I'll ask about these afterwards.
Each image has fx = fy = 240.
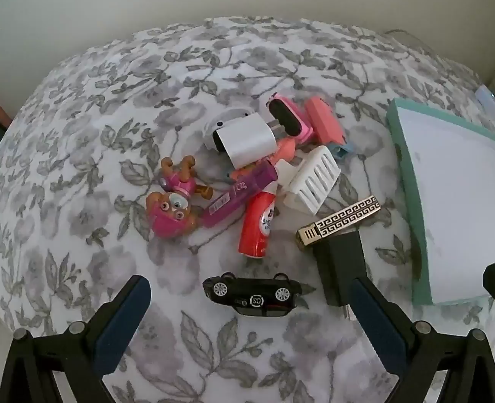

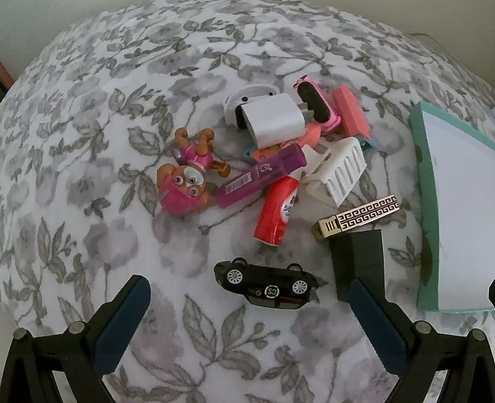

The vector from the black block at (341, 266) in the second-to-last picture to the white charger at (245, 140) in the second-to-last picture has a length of 0.12 m.
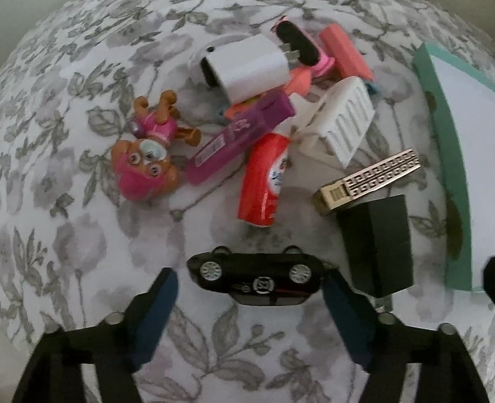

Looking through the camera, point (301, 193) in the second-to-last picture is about 0.20 m away.
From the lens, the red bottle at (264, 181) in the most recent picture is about 0.12 m away.
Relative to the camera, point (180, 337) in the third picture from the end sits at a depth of 0.17 m.
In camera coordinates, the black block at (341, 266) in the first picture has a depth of 0.15 m.
